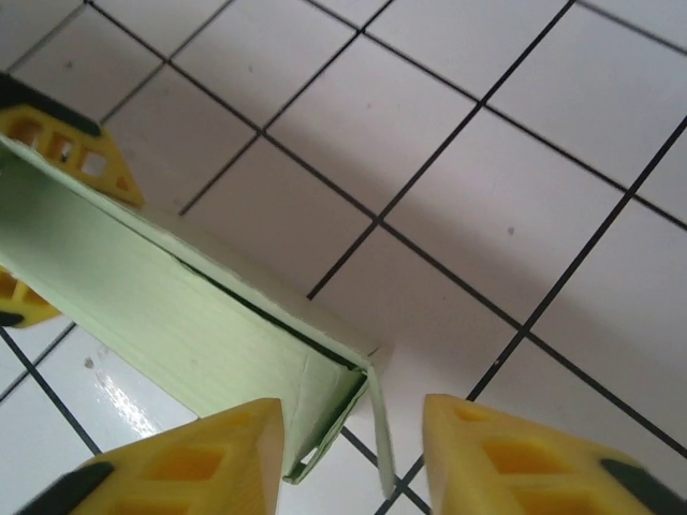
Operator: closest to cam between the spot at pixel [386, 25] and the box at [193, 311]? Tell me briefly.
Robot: Going with the box at [193, 311].
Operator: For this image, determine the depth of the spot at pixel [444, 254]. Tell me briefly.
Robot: Close to 238 mm.
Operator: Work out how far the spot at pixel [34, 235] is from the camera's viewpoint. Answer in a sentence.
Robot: It's about 153 mm away.
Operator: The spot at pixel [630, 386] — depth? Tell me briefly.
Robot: Looks like 207 mm.
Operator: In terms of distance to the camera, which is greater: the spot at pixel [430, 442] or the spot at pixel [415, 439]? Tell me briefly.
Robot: The spot at pixel [415, 439], I'd say.
